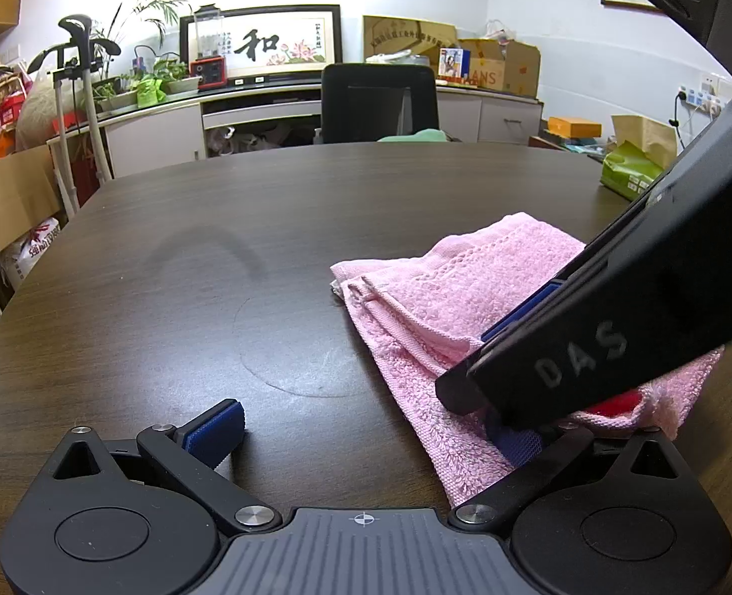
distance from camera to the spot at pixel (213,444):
4.3in
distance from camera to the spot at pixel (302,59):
65.2in
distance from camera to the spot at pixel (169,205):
14.1in
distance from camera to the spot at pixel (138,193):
15.9in
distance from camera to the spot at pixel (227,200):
14.2in
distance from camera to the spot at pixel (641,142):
16.6in
